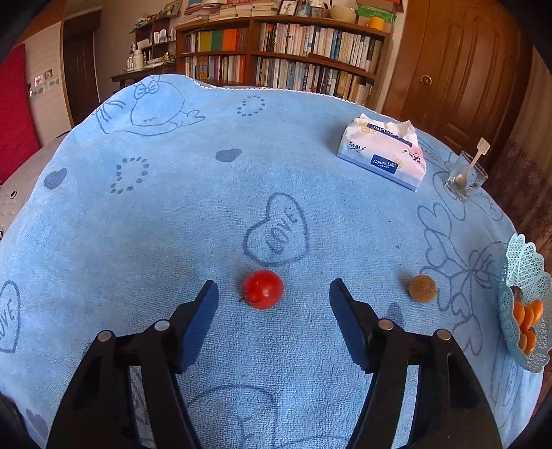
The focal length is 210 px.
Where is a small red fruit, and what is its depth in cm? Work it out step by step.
Position in the image: (263, 289)
Opposite edges: (242, 289), (283, 289)
Apparent size = 283 - 242 = 41 px
Real size ≈ 2.7 cm
Depth = focal length · real size / apparent size = 210 · 2.7 / 41 = 13.8 cm
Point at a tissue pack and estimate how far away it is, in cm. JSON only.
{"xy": [383, 155], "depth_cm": 24.2}
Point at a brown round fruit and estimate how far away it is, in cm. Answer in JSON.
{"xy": [422, 288], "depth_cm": 14.4}
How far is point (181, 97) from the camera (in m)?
0.306
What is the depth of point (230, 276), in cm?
15.4
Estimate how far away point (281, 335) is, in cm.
13.1
